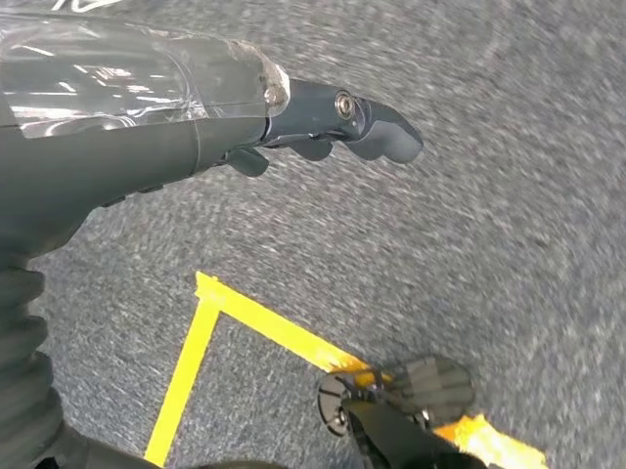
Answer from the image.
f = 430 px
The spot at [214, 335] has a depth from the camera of 550 millimetres.
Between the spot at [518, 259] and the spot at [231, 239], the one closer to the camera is the spot at [518, 259].
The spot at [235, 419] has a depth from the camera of 533 millimetres.
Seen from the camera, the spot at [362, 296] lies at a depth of 487 millimetres.
